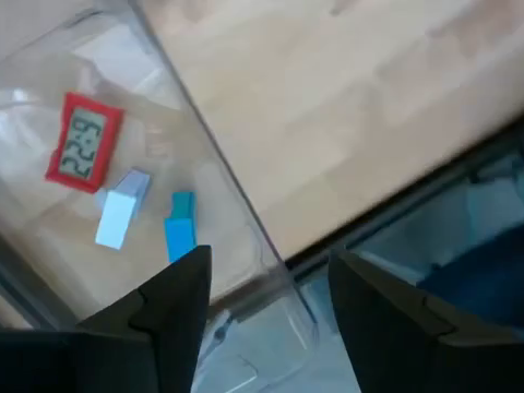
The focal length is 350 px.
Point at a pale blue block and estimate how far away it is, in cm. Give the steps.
Position in the image: (120, 207)
Endpoints: (105, 200), (134, 213)
Size in the image = sqrt((134 - 105)^2 + (213 - 200)^2) = 32 px
True size: about 1.8 cm
Distance = focal length * true size / size in the image = 350 * 1.8 / 32 = 19.7 cm
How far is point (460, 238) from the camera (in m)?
0.30
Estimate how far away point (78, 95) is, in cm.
23.1
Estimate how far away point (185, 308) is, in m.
0.07
